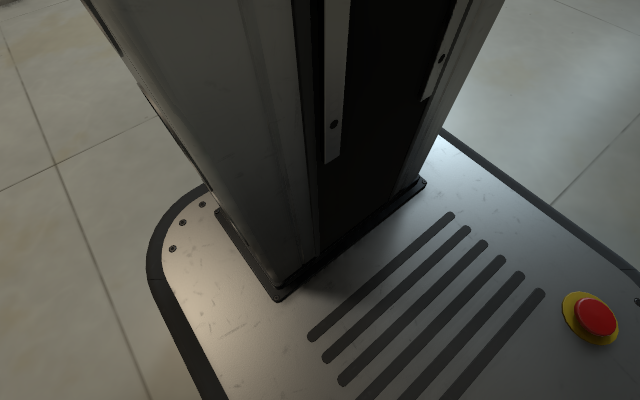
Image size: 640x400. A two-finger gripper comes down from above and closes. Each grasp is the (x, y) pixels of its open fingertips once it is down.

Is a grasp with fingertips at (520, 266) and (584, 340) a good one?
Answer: No

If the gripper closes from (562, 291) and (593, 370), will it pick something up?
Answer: No

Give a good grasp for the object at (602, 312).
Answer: [[574, 285], [613, 351]]

